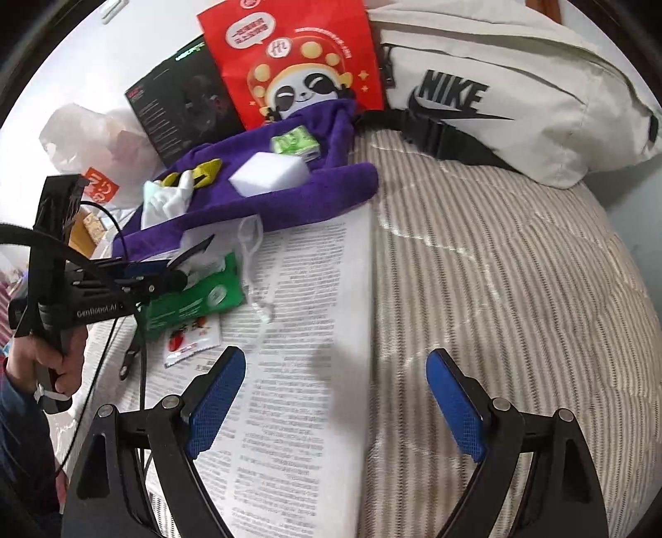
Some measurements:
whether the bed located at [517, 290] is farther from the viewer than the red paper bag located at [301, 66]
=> No
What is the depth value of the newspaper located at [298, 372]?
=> 14.5 cm
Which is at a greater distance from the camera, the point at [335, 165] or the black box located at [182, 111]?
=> The black box located at [182, 111]
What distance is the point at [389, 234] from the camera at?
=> 19.4 cm
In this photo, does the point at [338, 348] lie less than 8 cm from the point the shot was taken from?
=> No
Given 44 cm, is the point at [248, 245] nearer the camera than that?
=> Yes
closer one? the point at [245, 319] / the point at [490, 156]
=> The point at [245, 319]
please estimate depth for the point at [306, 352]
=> 15.2 cm
